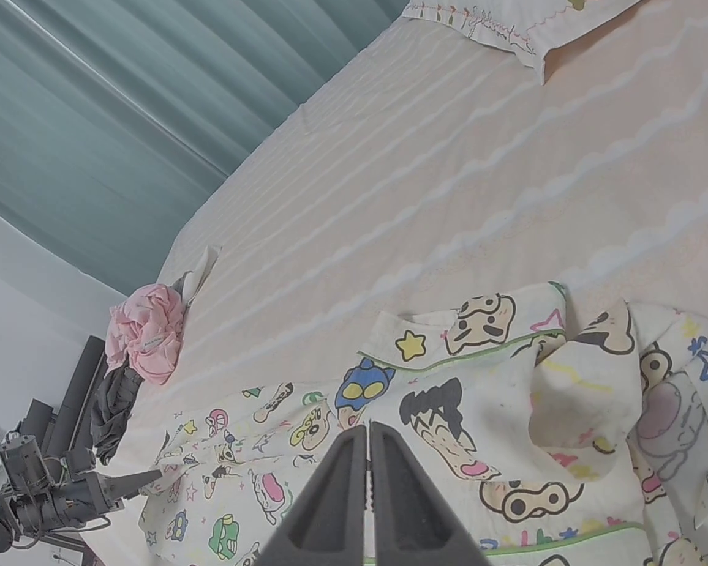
- Find which of point (x=557, y=177) and point (x=301, y=167) lies farther from the camera.
1. point (x=301, y=167)
2. point (x=557, y=177)
- 1
- Which of the two, point (x=90, y=89) or point (x=321, y=475), is further from the camera?
1. point (x=321, y=475)
2. point (x=90, y=89)
- 2
- I'm wondering how far point (x=226, y=533) is from point (x=90, y=89).
1. 5690 mm
2. 4006 mm
3. 2821 mm
4. 1986 mm
- 4
